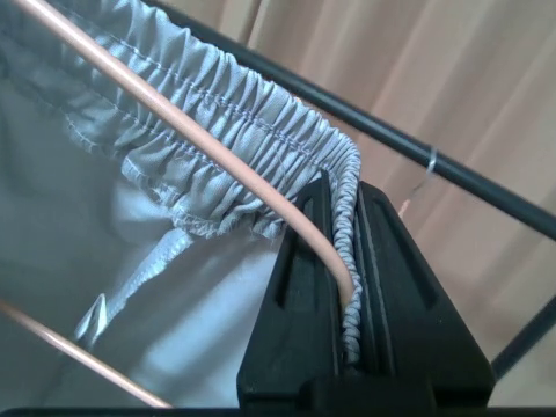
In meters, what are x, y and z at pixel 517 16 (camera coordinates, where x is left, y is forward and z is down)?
(-0.332, 0.488, -0.267)

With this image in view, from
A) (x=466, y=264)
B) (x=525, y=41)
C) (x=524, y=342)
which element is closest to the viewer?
(x=524, y=342)

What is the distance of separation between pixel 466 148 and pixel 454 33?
0.178 meters

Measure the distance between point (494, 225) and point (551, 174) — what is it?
0.400 feet

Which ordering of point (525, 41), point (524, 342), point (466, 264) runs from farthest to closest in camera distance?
point (466, 264) → point (525, 41) → point (524, 342)

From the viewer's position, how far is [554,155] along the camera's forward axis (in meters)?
0.538

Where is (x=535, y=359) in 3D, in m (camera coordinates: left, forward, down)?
(-0.515, 0.699, 0.303)

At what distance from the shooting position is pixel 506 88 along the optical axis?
1.729 feet

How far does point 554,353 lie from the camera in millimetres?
678

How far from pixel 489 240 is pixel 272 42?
0.517 meters

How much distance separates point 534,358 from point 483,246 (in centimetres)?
28.0

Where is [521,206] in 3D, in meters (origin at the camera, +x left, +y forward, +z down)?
(-0.220, 0.318, -0.002)

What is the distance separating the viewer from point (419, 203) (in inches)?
26.06

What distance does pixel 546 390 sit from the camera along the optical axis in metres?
0.717

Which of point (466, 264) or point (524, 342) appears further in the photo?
point (466, 264)

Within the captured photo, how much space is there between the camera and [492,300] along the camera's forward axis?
0.679 metres

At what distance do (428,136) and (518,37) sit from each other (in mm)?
186

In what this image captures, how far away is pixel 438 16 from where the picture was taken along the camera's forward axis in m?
0.533

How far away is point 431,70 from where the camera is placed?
22.19 inches

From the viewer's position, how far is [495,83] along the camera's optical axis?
53.0 cm

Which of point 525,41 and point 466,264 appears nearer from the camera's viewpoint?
point 525,41

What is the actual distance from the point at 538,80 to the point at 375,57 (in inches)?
9.47

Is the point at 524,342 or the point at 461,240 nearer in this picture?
the point at 524,342
